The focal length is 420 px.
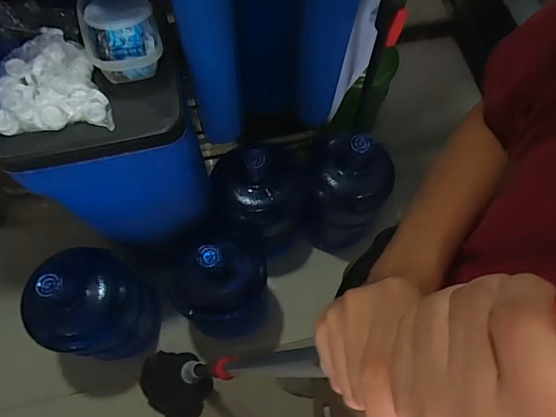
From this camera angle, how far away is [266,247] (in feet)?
4.167

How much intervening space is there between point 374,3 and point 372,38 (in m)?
0.127

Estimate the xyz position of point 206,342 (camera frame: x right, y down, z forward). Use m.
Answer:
(-0.225, 0.421, 1.330)

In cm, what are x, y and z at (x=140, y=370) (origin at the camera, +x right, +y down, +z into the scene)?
(-42.5, 50.0, 130.1)

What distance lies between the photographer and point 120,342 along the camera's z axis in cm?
112.7

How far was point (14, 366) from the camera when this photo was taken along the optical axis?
1459 millimetres

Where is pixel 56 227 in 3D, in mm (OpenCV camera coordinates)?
(-859, 72, 1636)

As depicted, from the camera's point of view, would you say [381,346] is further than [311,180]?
No

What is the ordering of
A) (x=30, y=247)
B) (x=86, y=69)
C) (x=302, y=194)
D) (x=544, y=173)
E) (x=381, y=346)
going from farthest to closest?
(x=30, y=247), (x=302, y=194), (x=86, y=69), (x=544, y=173), (x=381, y=346)

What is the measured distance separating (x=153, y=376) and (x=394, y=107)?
121.4 centimetres

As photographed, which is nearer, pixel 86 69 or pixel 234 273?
pixel 86 69

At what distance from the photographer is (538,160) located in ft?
0.931

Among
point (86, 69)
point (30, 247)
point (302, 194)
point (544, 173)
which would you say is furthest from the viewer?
point (30, 247)

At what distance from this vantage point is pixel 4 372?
1.440 meters

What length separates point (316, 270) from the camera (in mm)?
1473

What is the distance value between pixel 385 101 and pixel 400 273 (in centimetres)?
133.7

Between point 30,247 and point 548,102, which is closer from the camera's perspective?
point 548,102

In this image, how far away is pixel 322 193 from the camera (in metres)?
1.159

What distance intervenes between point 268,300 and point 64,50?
0.930m

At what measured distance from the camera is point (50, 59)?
70.6 cm

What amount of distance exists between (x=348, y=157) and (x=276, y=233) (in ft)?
0.985

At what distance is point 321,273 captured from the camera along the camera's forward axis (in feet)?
4.804

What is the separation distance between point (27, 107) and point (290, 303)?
0.950m
